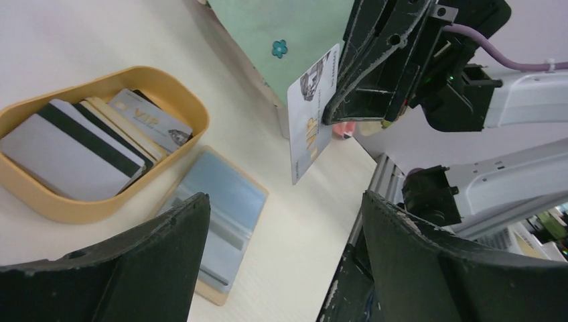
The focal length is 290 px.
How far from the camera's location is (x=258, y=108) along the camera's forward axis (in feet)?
1.624

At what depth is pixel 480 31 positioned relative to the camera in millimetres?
278

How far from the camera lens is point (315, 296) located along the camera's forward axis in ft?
1.130

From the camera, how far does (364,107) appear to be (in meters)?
0.239

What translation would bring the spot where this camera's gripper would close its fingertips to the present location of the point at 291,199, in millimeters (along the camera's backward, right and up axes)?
(-265, 6, -35)

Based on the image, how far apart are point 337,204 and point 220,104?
247mm

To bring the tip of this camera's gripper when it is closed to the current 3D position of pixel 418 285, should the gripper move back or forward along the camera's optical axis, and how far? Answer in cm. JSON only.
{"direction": "back", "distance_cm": 6.6}

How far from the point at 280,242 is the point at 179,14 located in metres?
0.425

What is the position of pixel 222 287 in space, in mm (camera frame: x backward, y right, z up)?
(-272, -62, -118)

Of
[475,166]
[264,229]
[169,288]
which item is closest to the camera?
[169,288]

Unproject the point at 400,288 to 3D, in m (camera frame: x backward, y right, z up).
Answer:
(-0.097, 0.038, -0.043)

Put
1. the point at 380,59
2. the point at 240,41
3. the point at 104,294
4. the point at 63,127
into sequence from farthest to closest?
the point at 240,41 → the point at 63,127 → the point at 380,59 → the point at 104,294

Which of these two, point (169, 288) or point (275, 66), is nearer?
point (169, 288)

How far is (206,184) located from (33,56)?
8.33 inches

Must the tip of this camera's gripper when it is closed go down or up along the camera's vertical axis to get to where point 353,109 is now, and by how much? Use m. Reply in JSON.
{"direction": "up", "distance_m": 0.059}

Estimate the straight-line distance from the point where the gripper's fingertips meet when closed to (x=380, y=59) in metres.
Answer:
0.127

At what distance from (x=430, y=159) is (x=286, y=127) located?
43.1 centimetres

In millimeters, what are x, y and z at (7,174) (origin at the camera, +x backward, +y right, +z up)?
(-197, -193, -8)

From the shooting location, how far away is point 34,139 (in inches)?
8.60

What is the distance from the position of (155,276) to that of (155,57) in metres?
0.390

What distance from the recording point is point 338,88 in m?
0.199

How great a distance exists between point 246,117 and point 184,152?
16.3cm

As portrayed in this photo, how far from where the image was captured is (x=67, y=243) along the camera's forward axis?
0.219 meters

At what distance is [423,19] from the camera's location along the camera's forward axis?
0.214 m

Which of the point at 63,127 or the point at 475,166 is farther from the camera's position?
the point at 475,166

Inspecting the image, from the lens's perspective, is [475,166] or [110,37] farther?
[475,166]

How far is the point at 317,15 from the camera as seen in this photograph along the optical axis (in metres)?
0.383
